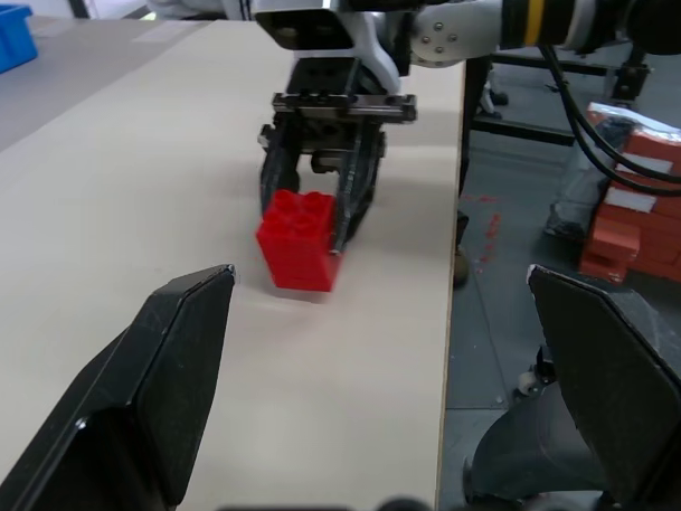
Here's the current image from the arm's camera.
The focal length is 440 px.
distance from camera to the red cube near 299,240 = 20cm
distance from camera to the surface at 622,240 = 106cm
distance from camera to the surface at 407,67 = 28cm
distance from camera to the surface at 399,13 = 26cm
